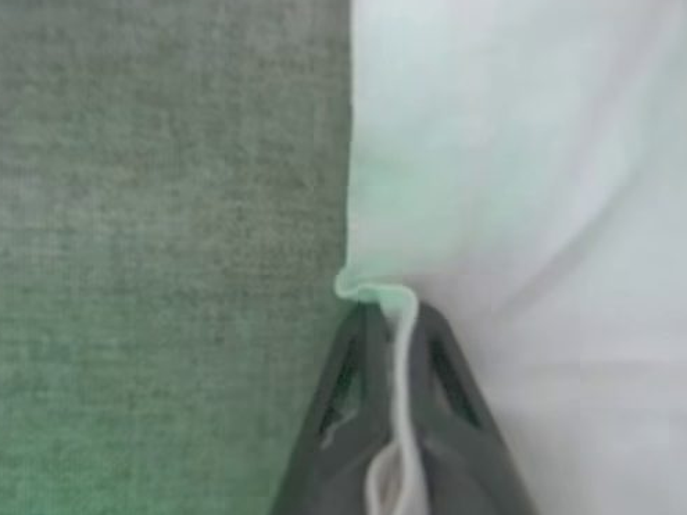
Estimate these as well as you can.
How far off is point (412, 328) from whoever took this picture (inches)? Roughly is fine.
around 3 in

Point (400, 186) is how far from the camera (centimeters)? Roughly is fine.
around 9 cm

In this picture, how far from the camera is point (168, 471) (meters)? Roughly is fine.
around 0.09 m

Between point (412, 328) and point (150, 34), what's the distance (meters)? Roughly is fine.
around 0.05 m

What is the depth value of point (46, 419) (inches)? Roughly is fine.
around 4 in

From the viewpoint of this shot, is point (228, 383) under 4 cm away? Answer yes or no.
no

